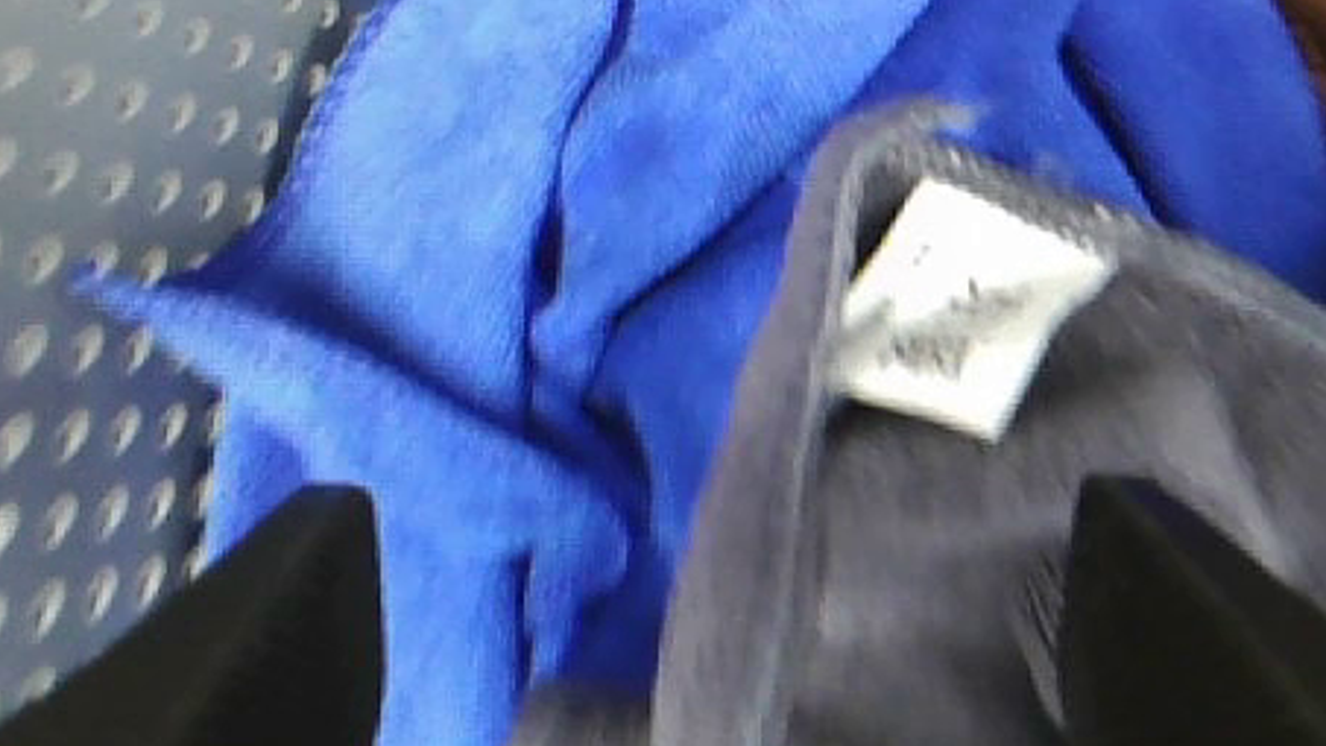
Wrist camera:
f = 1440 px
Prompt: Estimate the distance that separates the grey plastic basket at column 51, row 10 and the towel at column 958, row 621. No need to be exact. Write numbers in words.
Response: twelve centimetres

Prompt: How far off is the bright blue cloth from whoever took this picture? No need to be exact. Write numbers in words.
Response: nineteen centimetres

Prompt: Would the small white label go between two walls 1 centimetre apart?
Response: nope

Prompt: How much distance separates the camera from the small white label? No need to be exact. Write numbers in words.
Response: seventeen centimetres

